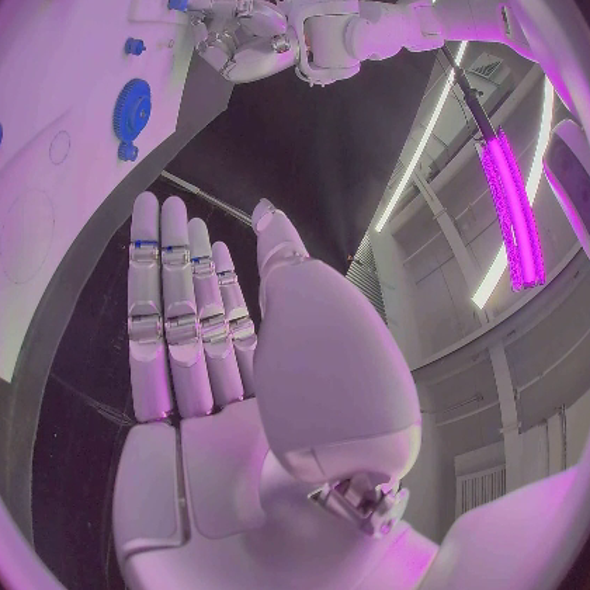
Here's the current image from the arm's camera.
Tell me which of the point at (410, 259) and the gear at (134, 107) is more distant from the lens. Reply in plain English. Between the point at (410, 259) and the gear at (134, 107), the greater distance from the camera belongs to the point at (410, 259).
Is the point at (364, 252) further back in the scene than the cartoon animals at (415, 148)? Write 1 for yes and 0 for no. I can't spot any cartoon animals.
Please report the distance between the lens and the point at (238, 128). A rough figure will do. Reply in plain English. The point at (238, 128) sits 0.8 m from the camera.
